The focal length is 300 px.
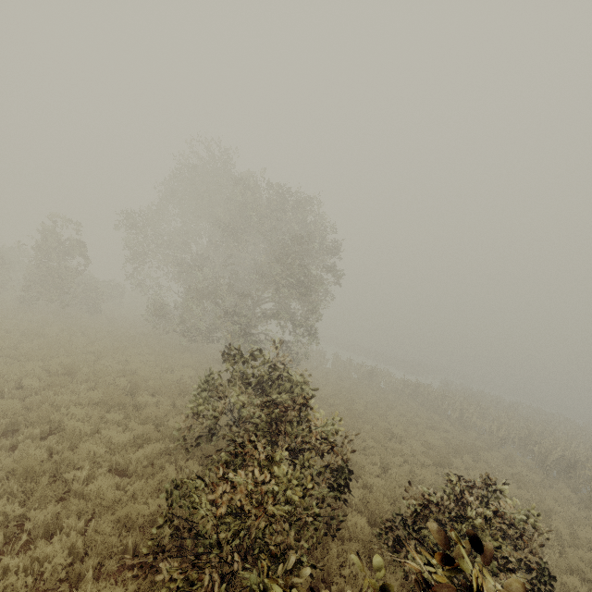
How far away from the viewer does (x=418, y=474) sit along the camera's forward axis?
10.4 metres

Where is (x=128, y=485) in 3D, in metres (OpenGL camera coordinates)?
(-3.46, -3.90, -6.10)

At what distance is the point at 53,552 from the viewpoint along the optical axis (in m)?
4.49

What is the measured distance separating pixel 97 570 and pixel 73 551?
485 mm

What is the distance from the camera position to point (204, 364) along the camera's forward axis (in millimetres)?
17672

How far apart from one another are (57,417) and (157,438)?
2.67m

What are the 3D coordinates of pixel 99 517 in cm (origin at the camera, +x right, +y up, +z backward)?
(-365, -411, -549)

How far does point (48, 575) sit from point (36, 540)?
68 cm

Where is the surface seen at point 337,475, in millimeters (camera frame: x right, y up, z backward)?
(845, -3692, -6074)

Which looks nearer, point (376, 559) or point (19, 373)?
point (376, 559)

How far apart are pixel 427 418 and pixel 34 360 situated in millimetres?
21137

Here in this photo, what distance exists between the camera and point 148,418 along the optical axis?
9008 millimetres

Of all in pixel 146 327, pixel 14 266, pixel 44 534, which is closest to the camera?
pixel 44 534

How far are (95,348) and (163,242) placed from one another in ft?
36.3

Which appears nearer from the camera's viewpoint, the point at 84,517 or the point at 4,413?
the point at 84,517

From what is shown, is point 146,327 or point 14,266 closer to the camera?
point 146,327

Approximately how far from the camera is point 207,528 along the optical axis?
3850 mm

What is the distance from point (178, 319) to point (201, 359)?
3556 millimetres

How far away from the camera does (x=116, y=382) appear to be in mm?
11719

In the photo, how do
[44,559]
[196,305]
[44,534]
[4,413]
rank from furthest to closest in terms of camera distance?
1. [196,305]
2. [4,413]
3. [44,534]
4. [44,559]

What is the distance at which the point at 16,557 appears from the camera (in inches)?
167

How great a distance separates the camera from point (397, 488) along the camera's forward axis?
890 cm
